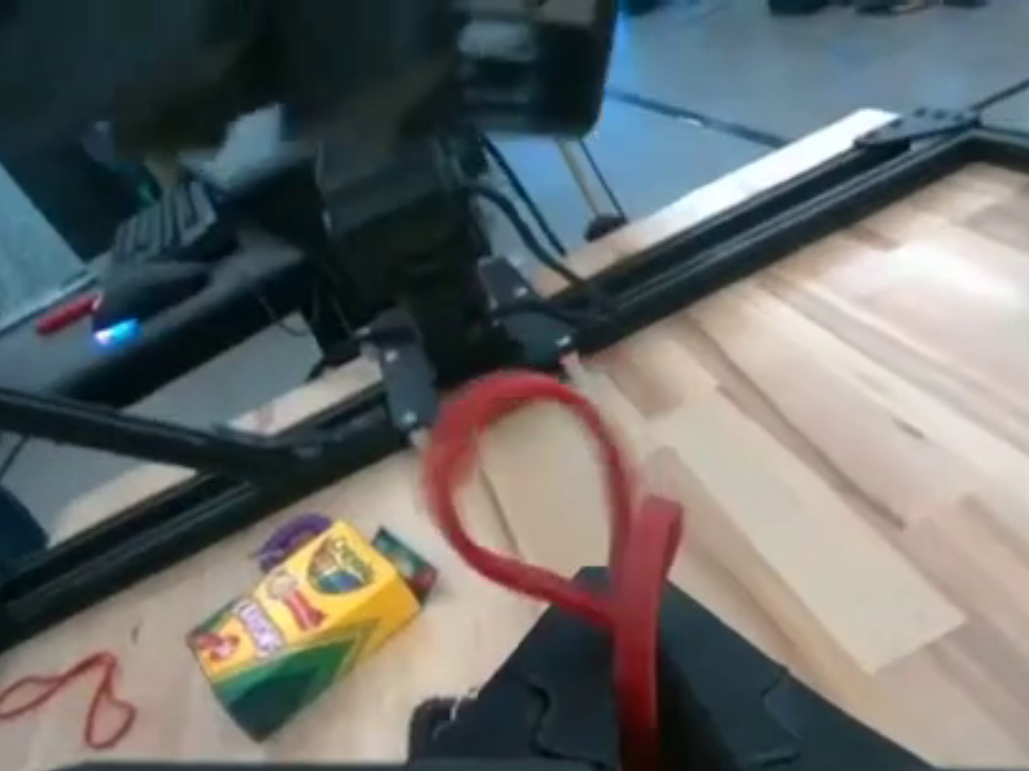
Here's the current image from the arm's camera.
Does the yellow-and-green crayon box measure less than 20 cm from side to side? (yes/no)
Yes
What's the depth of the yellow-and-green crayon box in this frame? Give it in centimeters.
About 38.4 cm
